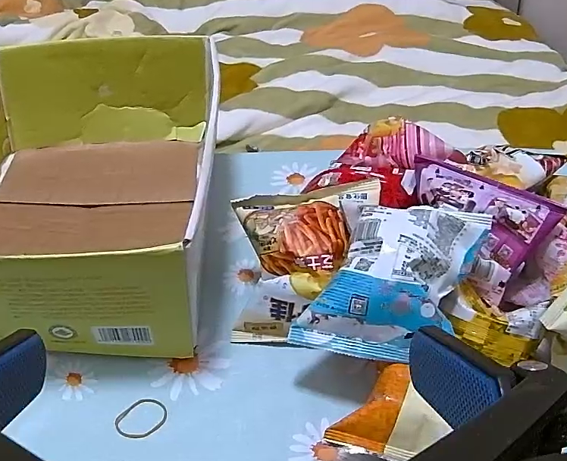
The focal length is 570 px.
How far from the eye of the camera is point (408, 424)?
0.328m

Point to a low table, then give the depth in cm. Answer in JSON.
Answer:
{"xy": [205, 405], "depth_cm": 39.5}

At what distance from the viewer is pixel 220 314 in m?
0.455

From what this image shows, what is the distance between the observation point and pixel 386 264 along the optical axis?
0.352m

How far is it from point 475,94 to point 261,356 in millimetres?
809

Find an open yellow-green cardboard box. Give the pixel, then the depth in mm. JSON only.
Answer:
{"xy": [56, 300], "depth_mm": 355}

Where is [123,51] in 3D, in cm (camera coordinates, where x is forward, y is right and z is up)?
(55.1, -16.5, 18.6)

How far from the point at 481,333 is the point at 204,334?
21.2cm

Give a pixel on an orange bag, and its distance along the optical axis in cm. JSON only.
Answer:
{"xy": [381, 405], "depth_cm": 33.7}

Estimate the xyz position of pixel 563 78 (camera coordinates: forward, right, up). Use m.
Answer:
(1.068, 0.604, 0.313)

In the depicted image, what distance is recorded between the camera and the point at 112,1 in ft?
4.105

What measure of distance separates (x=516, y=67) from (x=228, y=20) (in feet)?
2.152

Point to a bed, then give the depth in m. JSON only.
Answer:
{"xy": [390, 57], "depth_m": 1.122}

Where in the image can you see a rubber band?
(141, 415)

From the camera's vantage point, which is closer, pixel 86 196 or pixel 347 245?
pixel 347 245

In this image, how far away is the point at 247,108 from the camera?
963mm

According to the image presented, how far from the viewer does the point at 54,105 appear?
0.572m

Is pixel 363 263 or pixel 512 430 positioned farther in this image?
pixel 363 263

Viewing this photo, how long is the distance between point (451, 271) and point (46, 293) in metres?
0.274

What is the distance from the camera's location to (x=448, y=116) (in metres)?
0.985

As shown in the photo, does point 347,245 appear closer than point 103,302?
No

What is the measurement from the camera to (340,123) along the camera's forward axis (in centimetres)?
97.5
